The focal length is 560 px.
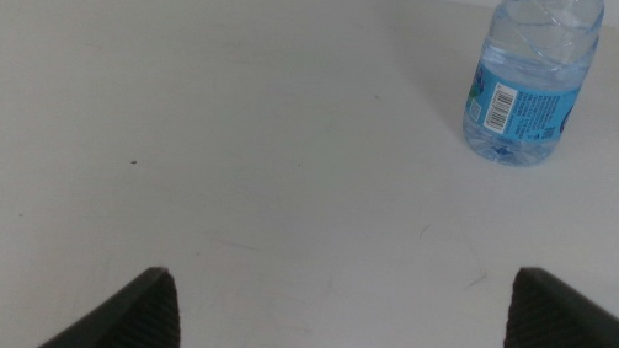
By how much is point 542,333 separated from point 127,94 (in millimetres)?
361

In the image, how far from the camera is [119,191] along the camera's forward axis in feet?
1.08

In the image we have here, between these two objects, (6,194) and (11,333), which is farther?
(6,194)

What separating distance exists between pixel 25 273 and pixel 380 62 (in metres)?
0.32

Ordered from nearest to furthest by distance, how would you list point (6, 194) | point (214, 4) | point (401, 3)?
1. point (6, 194)
2. point (214, 4)
3. point (401, 3)

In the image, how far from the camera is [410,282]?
29.4 centimetres

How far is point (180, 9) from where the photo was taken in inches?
20.38

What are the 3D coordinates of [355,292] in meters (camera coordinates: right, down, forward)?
(0.023, 0.060, 0.286)

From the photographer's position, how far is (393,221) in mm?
327

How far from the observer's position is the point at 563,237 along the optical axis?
1.075ft

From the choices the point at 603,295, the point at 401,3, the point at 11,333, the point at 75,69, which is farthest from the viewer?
the point at 401,3

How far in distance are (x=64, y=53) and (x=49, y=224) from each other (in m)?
0.19

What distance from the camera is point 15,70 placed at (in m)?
0.42

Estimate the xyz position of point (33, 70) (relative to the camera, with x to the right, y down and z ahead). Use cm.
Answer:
(-20.6, -7.7, 41.8)

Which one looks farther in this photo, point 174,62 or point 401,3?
point 401,3

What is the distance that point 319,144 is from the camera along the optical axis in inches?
14.89

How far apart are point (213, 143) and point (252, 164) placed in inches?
1.32

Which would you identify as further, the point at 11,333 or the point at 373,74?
the point at 373,74

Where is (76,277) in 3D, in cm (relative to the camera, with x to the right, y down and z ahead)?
(-11.5, 5.1, 28.1)

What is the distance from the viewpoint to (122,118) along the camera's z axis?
382mm

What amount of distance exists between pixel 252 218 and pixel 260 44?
210 millimetres

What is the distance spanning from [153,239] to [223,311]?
2.44 inches

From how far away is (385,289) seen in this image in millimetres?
289
